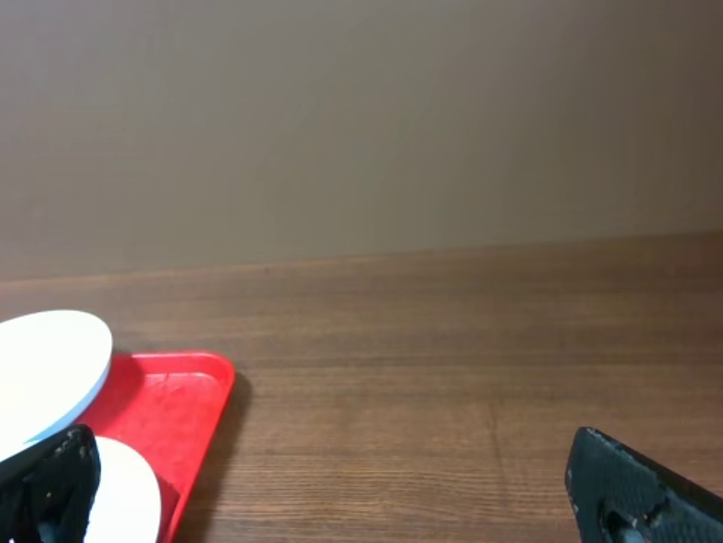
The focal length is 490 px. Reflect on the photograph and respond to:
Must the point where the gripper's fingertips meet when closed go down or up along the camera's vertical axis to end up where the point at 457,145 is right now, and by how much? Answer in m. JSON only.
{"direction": "up", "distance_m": 0.177}

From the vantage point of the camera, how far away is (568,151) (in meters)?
0.561

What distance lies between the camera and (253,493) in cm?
30.7

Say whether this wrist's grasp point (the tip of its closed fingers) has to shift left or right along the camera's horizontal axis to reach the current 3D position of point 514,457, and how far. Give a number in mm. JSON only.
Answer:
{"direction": "right", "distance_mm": 103}

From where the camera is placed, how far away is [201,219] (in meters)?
0.607

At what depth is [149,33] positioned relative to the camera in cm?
51.1

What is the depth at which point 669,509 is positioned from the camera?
0.229 ft

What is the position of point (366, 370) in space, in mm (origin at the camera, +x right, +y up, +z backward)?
(4, -83, -412)

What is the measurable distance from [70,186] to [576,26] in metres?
0.607

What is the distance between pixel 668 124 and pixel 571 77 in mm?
121

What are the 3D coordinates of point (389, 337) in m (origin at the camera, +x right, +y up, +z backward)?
(0.025, -0.060, -0.454)

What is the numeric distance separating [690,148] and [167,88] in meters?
0.586

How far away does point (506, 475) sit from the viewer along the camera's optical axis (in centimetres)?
30.7

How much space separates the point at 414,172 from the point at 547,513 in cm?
38.9

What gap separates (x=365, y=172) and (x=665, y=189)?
13.57 inches

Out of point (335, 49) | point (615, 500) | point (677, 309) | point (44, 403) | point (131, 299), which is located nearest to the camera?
point (615, 500)

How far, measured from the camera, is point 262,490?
0.309 meters

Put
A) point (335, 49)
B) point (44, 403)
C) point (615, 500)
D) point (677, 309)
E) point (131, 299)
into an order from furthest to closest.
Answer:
point (131, 299), point (335, 49), point (677, 309), point (44, 403), point (615, 500)

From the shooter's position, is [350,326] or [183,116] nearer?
[350,326]

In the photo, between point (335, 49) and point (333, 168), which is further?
point (333, 168)

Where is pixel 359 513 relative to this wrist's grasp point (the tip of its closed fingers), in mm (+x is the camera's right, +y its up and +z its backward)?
(4, -109, -195)

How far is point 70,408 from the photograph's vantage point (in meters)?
0.349

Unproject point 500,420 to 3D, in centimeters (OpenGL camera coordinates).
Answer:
(9.7, -10.4, -34.9)

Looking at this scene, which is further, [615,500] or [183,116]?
[183,116]

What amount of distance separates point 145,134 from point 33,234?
22.1 cm

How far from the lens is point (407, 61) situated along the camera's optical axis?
521 mm

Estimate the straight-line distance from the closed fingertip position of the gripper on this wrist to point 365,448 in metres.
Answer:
0.255
